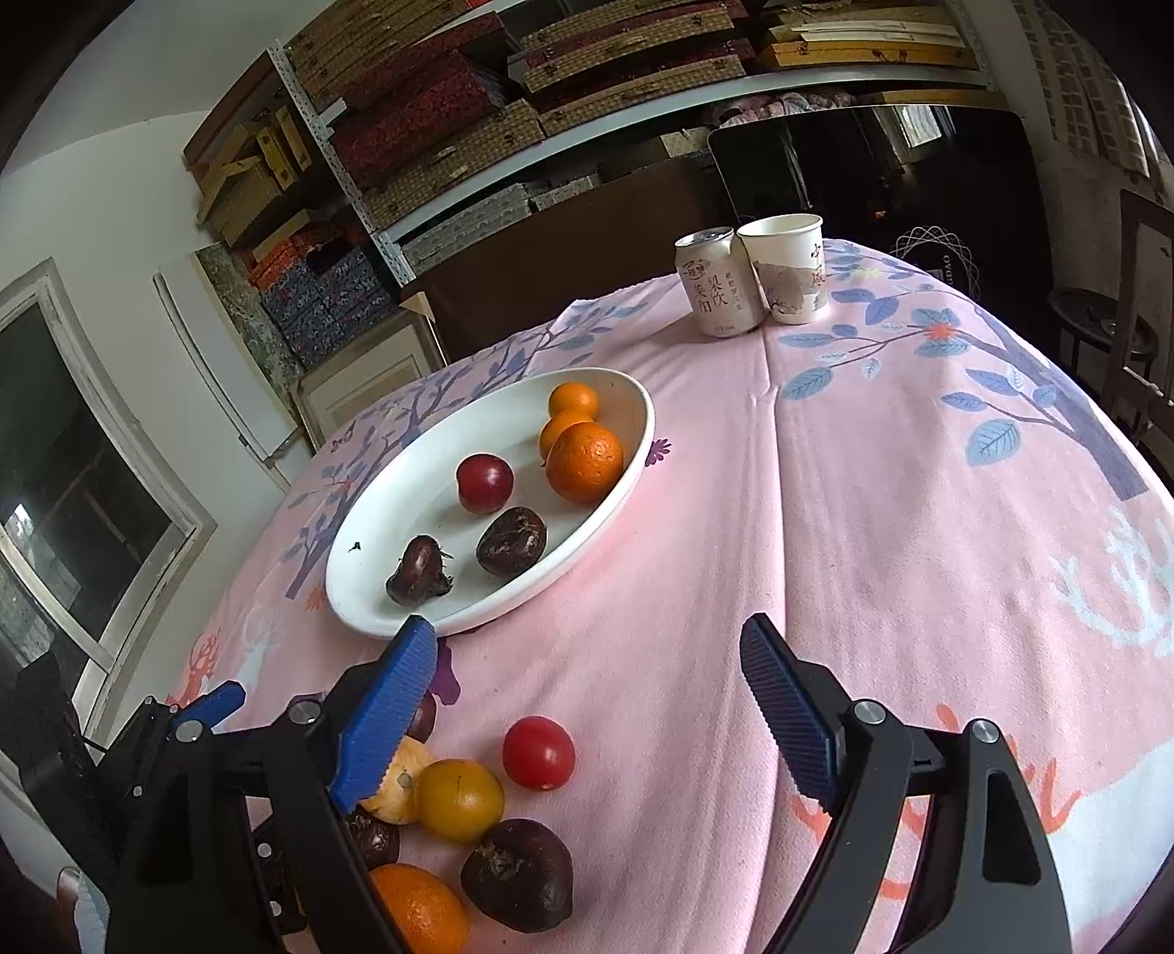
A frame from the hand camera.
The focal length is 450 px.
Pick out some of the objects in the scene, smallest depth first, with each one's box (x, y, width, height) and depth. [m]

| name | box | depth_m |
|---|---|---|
| orange fruit | [415, 759, 90, 84] | 0.136 |
| red cherry tomato | [503, 716, 73, 74] | 0.148 |
| dark brown chestnut | [476, 506, 71, 72] | 0.230 |
| dark brown chestnut | [386, 535, 66, 73] | 0.240 |
| orange fruit | [545, 423, 79, 80] | 0.244 |
| white paper cup | [737, 214, 91, 110] | 0.286 |
| orange fruit | [539, 409, 54, 53] | 0.289 |
| orange fruit | [548, 382, 51, 38] | 0.321 |
| beverage can | [675, 227, 90, 111] | 0.324 |
| white oval plate | [326, 368, 329, 270] | 0.368 |
| patterned storage box | [364, 100, 180, 128] | 0.828 |
| patterned storage box | [261, 248, 132, 122] | 1.282 |

